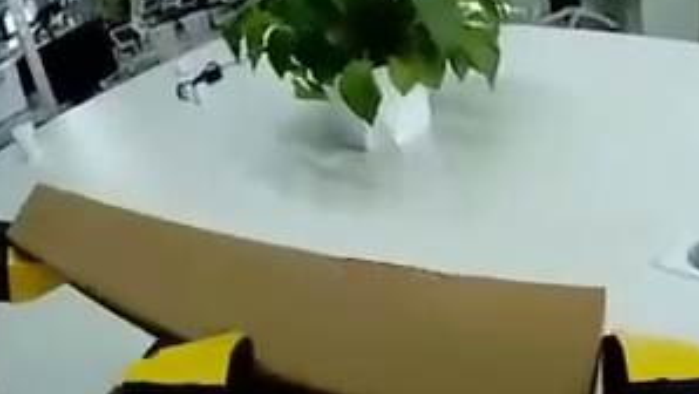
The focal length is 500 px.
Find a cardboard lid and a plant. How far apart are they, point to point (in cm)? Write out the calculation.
Cardboard lid: at (472, 355), depth ~ 10.0 cm
Plant: at (404, 5), depth ~ 56.3 cm
Gap in the image plane ~ 19.2 cm
Depth gap = 56.3 - 10.0 = 46.3 cm
Total distance = sqrt(gap in the image plane**2 + depth gap**2) = sqrt(19.2**2 + 46.3**2) = 50.1 cm
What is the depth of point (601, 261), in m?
0.425
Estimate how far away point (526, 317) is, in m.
0.104
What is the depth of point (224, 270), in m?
0.134
